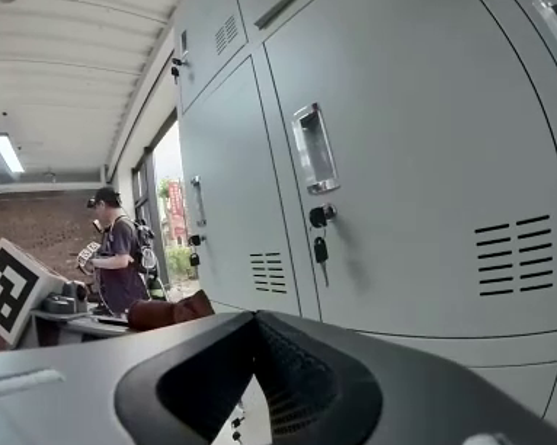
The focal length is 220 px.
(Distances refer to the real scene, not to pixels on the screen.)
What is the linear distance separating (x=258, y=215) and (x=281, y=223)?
0.047m

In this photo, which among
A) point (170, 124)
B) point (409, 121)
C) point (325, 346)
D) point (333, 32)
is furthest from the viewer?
point (170, 124)

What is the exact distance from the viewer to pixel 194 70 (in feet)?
1.394

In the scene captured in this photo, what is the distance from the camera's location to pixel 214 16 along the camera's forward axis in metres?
0.356

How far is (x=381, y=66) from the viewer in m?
0.185

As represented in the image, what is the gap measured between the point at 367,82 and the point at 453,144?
0.106 m

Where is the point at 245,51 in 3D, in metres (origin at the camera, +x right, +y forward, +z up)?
(-0.052, 0.309, 0.291)

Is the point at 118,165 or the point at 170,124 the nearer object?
the point at 170,124

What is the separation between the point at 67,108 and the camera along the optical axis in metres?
1.680

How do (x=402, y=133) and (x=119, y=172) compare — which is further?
(x=119, y=172)

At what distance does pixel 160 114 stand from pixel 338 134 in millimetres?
2634

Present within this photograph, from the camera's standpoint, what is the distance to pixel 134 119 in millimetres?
2209

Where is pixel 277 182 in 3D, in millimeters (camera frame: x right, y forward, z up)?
(-2, 300, 55)

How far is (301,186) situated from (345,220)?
0.070 m

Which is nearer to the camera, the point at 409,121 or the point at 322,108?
the point at 409,121

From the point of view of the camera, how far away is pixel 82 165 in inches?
115.16

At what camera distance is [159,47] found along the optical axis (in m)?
1.361

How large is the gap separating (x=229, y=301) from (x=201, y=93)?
1.441ft

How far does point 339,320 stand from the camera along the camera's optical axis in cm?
25.6

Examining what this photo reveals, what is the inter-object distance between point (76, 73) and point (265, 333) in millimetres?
2718

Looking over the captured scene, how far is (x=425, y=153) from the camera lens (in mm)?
177

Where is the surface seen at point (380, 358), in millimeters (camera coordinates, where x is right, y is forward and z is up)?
(36, 69, -48)

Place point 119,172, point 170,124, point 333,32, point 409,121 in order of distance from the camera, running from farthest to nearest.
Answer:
1. point 119,172
2. point 170,124
3. point 333,32
4. point 409,121
